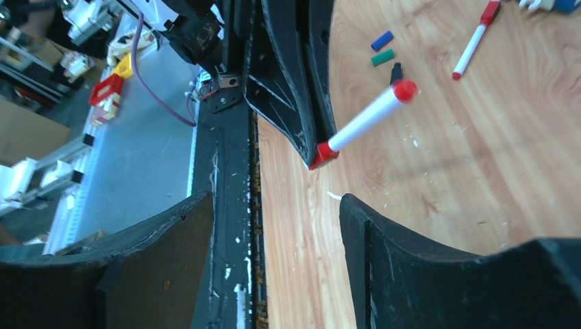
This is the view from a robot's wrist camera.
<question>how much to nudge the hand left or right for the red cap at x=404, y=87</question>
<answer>right: 5.5 cm</answer>
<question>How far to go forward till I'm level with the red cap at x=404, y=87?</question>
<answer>2.1 cm</answer>
